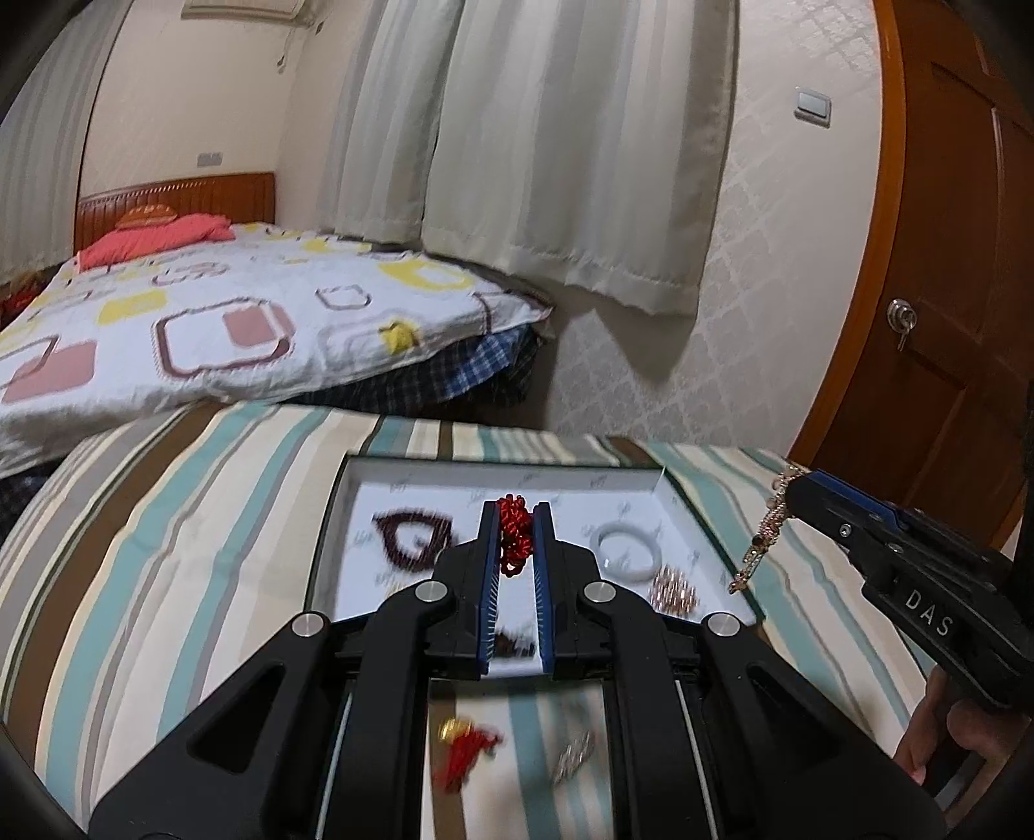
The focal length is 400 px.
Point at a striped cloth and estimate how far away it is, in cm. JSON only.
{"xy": [199, 564], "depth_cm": 22.0}
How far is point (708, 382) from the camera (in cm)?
86.1
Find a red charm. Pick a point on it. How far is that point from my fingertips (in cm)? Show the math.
Where the fingertips would meet: pixel (517, 521), depth ≈ 13.1 cm
Red charm: pixel (515, 520), depth ≈ 12.4 cm
Ahead = object depth − fingertip depth = 12.4 − 13.1 = -0.7 cm
Right of the fingertips ≈ -0.1 cm
Down from the fingertips ≈ -0.2 cm
Distance = √(ahead² + right² + down²) = √((-0.7)² + (-0.1)² + (-0.2)²) = 0.7 cm
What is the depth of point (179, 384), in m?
0.410
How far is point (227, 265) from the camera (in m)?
0.893
